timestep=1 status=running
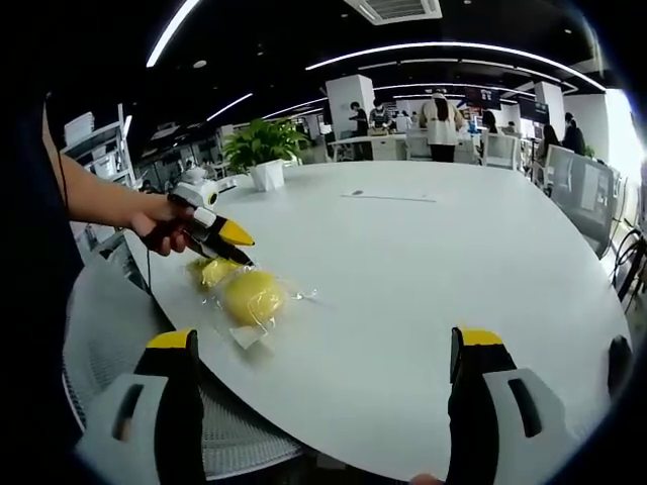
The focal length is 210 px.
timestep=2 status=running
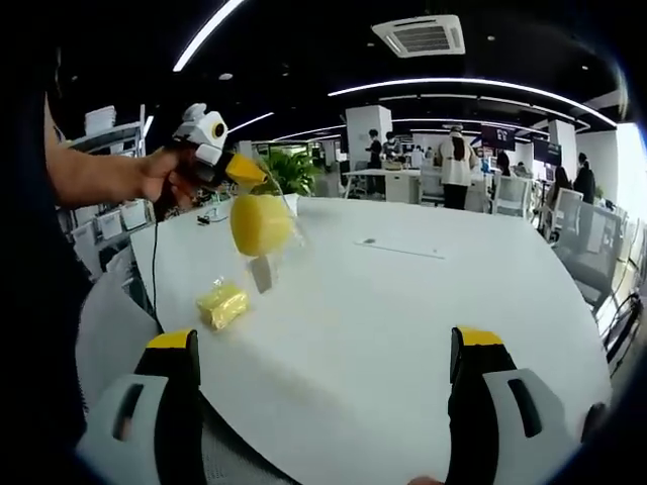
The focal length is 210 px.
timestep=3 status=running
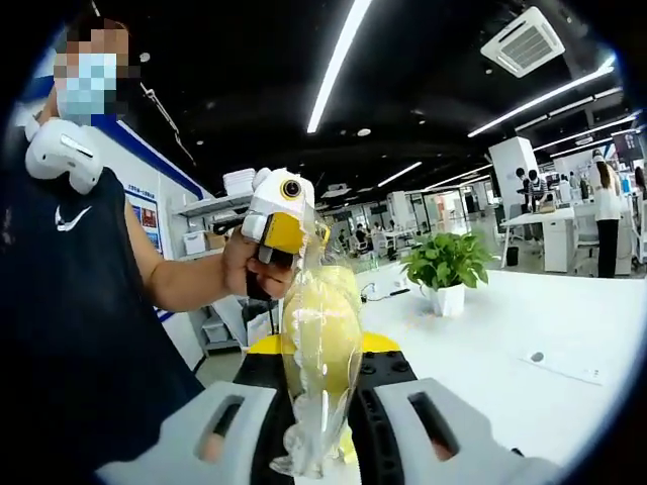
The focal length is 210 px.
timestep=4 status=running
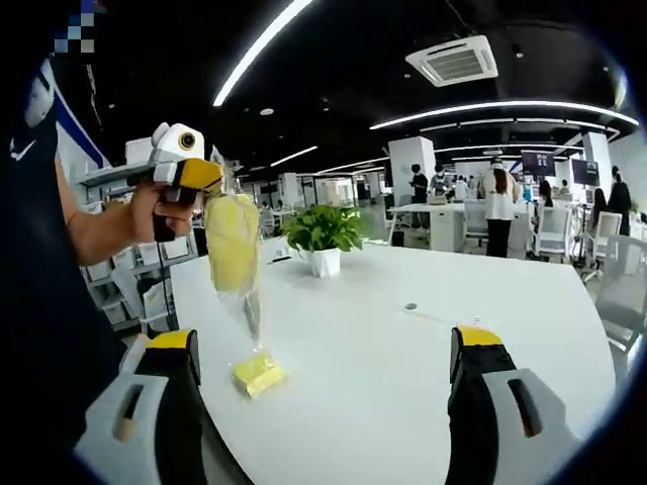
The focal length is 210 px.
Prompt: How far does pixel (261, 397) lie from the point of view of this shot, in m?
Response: ~0.320 m

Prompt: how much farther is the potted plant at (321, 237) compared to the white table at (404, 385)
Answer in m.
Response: ~0.555 m

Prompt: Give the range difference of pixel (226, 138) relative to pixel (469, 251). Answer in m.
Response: ~1.224 m

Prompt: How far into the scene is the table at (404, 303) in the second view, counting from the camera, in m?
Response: ~0.374 m

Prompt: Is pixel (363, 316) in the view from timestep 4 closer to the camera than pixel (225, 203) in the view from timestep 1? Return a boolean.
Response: true

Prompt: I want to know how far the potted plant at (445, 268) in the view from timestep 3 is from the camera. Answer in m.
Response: ~0.606 m

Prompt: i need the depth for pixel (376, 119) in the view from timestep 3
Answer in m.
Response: ~2.893 m

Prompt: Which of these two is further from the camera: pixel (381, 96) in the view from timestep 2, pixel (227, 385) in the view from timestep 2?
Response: pixel (381, 96) in the view from timestep 2

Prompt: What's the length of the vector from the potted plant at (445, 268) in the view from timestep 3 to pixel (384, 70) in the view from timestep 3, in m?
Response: ~2.329 m

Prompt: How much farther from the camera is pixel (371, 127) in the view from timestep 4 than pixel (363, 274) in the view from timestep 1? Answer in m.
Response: 3.824 m

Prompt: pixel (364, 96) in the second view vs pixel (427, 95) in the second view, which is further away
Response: pixel (364, 96) in the second view

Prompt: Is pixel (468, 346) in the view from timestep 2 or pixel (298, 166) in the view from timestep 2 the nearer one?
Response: pixel (468, 346) in the view from timestep 2

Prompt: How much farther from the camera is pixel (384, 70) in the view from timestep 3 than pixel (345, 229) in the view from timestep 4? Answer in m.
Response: 0.895 m

